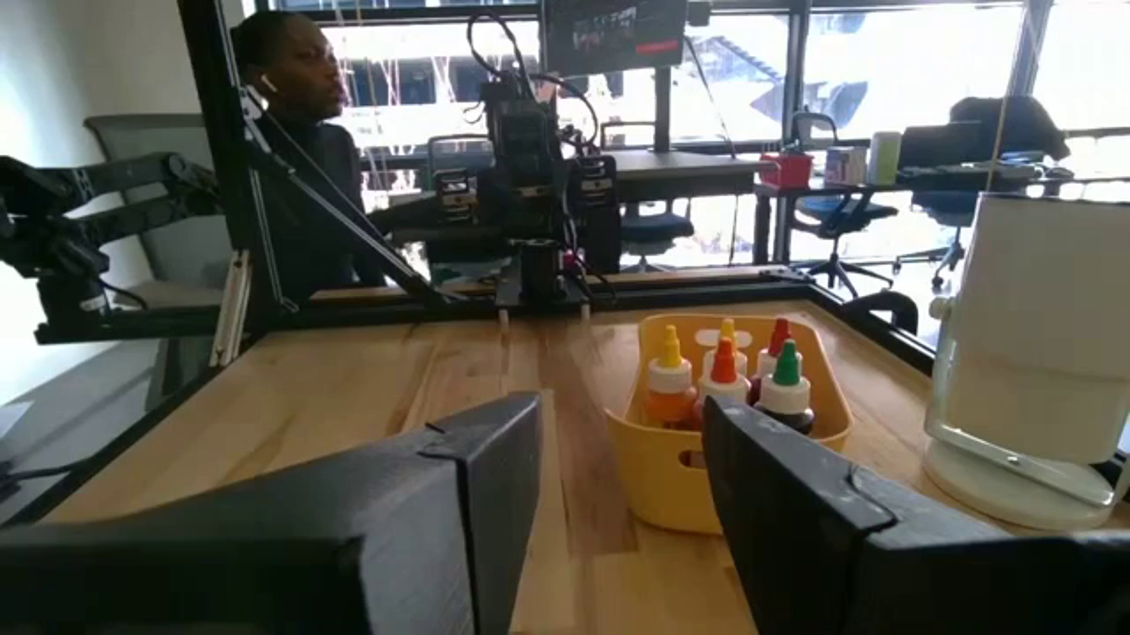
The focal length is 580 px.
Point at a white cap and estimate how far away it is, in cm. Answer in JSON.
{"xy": [783, 399], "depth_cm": 32.6}
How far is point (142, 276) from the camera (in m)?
0.81
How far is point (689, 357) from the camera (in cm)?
50.9
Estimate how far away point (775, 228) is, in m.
3.02
